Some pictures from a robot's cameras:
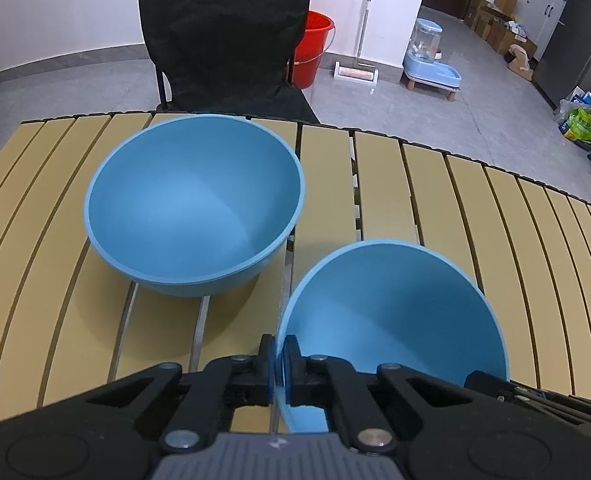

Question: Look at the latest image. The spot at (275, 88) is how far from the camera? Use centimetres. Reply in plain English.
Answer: Around 75.7 centimeters.

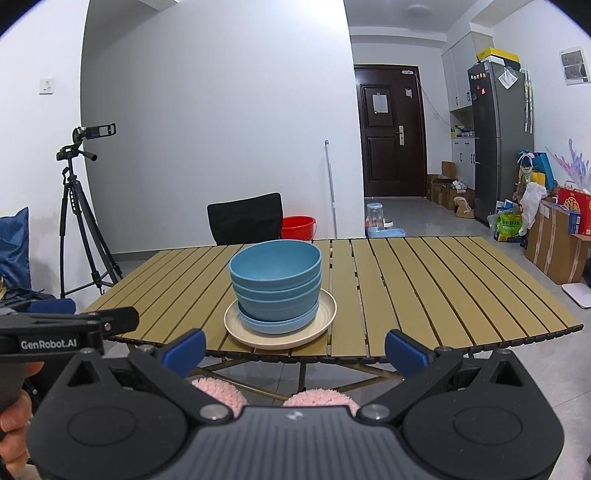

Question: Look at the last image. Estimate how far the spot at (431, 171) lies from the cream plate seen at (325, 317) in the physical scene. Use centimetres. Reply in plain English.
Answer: Roughly 426.2 centimeters.

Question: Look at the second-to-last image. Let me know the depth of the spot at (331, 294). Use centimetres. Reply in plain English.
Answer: Depth: 18.8 centimeters.

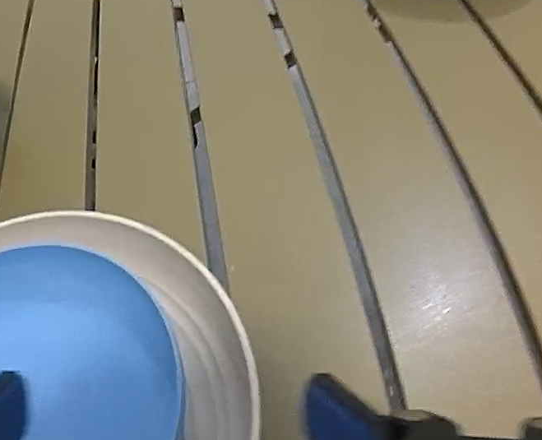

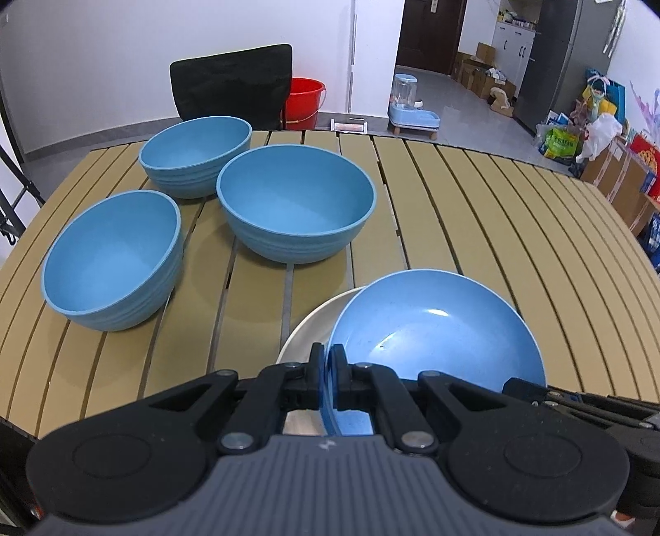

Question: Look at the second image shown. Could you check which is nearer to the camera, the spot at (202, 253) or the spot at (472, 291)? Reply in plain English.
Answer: That's the spot at (472, 291).

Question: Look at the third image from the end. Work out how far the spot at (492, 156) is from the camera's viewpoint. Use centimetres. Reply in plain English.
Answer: About 212.0 centimeters from the camera.

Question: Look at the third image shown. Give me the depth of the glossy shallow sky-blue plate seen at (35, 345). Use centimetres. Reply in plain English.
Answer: 24.0 centimeters, roughly.

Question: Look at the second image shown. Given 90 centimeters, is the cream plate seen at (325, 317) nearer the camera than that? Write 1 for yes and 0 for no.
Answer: 1

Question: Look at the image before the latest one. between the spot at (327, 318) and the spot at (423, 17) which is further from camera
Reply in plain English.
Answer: The spot at (423, 17) sits farther back.

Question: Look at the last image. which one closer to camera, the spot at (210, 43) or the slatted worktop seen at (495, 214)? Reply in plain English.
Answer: The nearer one is the slatted worktop seen at (495, 214).

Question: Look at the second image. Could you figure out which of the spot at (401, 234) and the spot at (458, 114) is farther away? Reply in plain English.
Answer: Farther: the spot at (458, 114)

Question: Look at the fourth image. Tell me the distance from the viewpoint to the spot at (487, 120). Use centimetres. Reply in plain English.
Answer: It's 210.9 centimeters away.

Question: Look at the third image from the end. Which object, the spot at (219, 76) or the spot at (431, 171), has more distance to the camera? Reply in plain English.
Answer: The spot at (431, 171).

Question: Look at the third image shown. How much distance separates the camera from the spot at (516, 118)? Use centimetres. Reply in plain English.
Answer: 29.1 centimeters, roughly.

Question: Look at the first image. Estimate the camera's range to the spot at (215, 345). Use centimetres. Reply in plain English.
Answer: That's 22.0 centimeters.

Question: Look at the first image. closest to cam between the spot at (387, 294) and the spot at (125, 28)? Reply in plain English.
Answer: The closer one is the spot at (387, 294).

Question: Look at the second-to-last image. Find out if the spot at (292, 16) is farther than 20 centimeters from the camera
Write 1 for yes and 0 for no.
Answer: 1

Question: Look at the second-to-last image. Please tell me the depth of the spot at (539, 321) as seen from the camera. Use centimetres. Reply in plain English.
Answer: Roughly 22.7 centimeters.

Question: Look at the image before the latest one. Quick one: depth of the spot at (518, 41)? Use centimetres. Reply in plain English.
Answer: Estimated at 32.6 centimeters.

